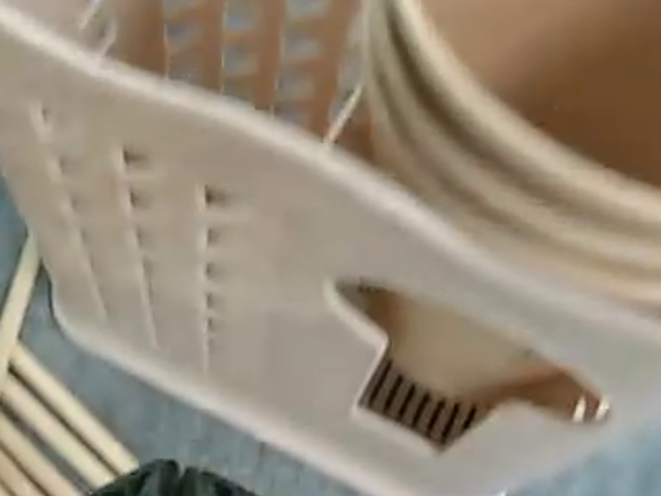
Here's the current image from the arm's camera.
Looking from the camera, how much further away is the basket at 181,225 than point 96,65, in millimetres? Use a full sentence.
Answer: Along the optical axis, the basket at 181,225 lies beyond point 96,65 by 37 mm.
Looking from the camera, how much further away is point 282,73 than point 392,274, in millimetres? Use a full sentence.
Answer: Along the optical axis, point 282,73 lies beyond point 392,274 by 92 mm.
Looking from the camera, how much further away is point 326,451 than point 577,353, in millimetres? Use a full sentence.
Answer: Along the optical axis, point 326,451 lies beyond point 577,353 by 118 mm.
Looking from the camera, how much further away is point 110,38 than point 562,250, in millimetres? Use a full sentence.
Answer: Along the optical axis, point 110,38 lies beyond point 562,250 by 104 mm.
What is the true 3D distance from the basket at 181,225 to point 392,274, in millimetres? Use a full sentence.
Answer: The vector from the basket at 181,225 to point 392,274 has a length of 44 mm.
